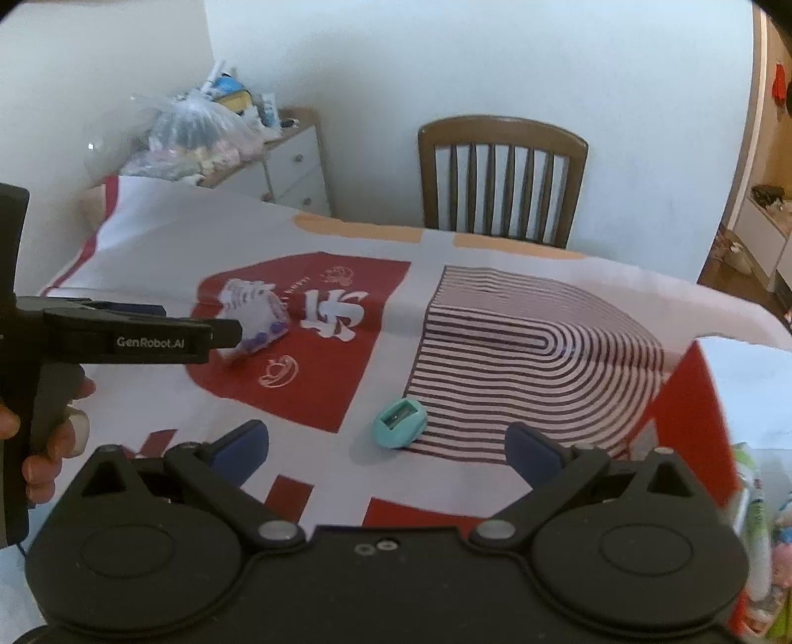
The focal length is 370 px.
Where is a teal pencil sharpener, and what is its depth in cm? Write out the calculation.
Location: (400, 423)
Edge pixels: (377, 445), (422, 404)
Apparent span = sqrt((422 - 377)**2 + (445 - 404)**2) = 61 px
Physical span ~ 3.9 cm
Depth = focal length * physical span / apparent span = 370 * 3.9 / 61 = 23.7 cm
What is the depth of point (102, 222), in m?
0.54
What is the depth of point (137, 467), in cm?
7.1
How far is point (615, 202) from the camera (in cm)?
86.0
